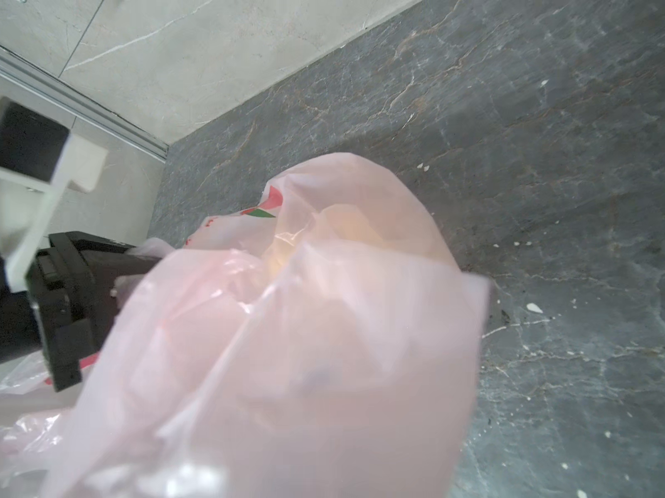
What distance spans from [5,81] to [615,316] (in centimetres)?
94.3

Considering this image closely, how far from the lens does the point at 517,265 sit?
0.227 meters

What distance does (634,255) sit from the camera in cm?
19.6

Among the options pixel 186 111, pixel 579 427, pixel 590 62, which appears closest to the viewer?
pixel 579 427

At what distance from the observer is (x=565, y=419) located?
192mm

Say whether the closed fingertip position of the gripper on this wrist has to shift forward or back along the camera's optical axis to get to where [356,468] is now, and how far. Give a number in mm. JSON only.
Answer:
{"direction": "forward", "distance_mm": 22}

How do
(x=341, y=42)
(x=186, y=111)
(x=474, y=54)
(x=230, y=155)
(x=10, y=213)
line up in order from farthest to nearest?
1. (x=186, y=111)
2. (x=230, y=155)
3. (x=341, y=42)
4. (x=474, y=54)
5. (x=10, y=213)

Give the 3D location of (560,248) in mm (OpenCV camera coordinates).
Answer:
(165, 0, 216)

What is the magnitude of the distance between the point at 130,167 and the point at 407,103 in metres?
0.704

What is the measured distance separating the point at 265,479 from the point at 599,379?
0.211 metres

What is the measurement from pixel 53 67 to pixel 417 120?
0.715 m

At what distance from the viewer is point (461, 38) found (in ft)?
1.000

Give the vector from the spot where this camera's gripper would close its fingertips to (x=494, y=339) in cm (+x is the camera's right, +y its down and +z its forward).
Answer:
(13.1, 1.4, 12.9)

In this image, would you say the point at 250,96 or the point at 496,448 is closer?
the point at 496,448

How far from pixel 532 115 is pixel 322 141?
0.746 feet

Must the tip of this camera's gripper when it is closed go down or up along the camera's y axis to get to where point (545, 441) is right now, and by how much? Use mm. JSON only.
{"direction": "down", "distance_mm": 68}

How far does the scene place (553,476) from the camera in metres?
0.188

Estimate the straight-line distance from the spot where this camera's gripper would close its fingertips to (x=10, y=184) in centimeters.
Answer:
17.0

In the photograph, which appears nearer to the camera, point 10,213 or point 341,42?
point 10,213

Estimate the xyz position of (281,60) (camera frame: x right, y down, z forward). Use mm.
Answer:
(-88, -297, 466)

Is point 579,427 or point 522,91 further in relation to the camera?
point 522,91

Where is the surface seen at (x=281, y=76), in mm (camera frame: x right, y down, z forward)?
(-91, -280, 479)

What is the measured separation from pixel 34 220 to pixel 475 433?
0.993ft

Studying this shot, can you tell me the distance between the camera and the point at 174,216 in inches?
22.60

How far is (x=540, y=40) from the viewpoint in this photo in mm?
262

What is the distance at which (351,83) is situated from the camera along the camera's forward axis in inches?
14.89

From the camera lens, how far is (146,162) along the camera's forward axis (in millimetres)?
711
